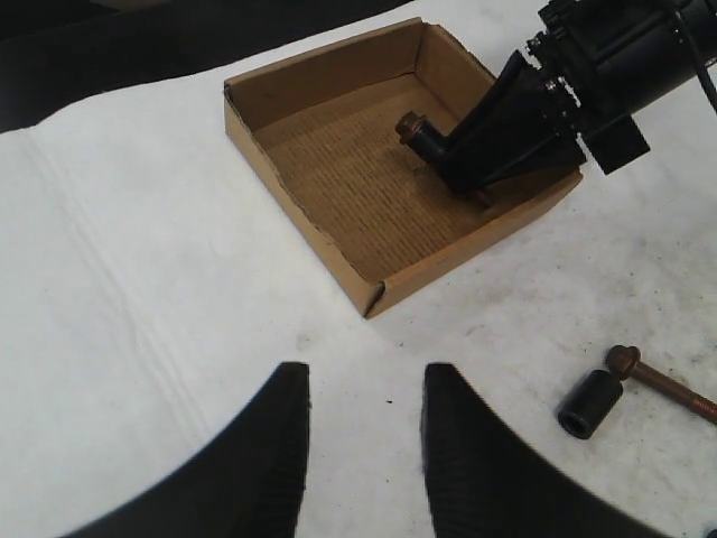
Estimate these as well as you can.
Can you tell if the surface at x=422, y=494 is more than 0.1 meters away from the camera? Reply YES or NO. YES.
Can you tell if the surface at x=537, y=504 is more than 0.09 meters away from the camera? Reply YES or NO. NO.
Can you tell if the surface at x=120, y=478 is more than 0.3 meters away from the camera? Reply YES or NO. NO.
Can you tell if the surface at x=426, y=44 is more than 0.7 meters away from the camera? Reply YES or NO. NO.
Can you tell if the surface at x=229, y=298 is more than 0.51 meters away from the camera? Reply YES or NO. NO.
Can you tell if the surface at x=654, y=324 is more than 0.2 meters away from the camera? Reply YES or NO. YES.
